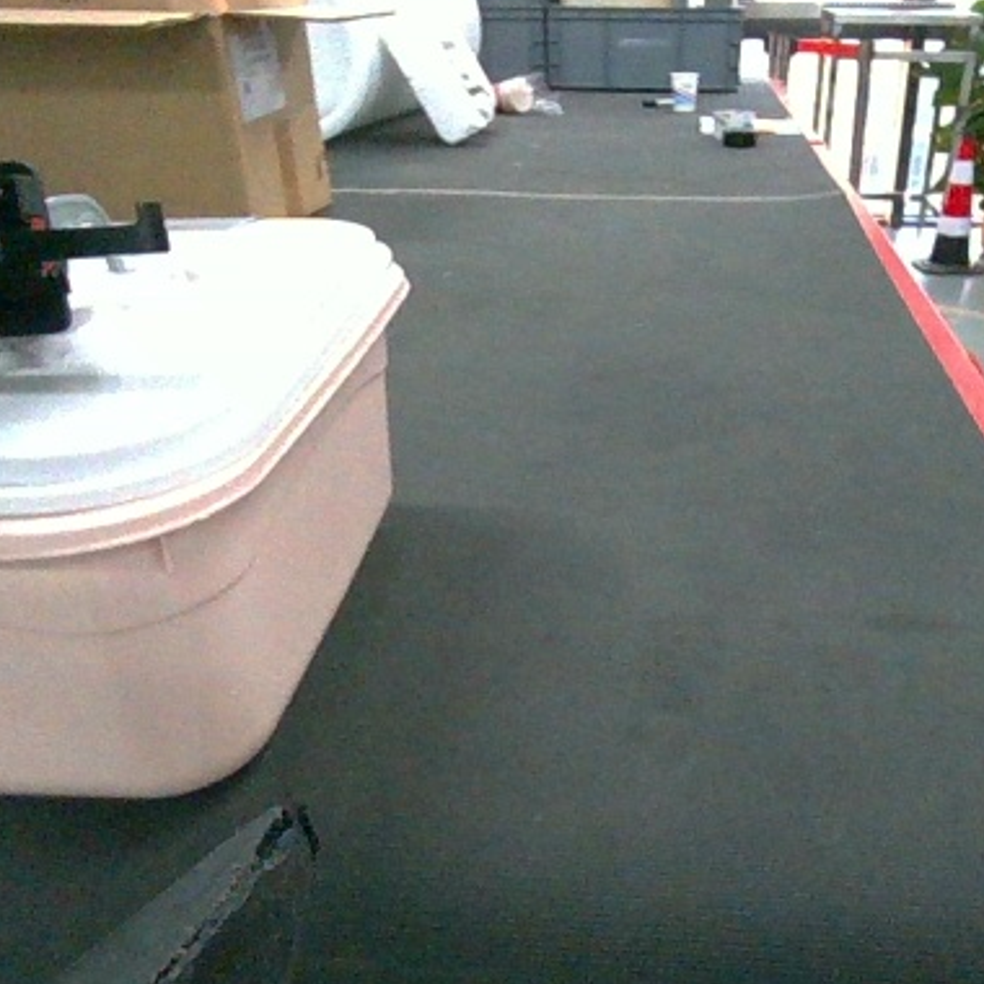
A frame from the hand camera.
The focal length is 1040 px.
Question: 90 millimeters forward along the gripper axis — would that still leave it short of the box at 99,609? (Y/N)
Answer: Y

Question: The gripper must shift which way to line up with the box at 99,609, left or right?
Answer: left

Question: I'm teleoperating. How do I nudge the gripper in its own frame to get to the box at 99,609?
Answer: left by 188 millimeters, down by 106 millimeters and forward by 221 millimeters

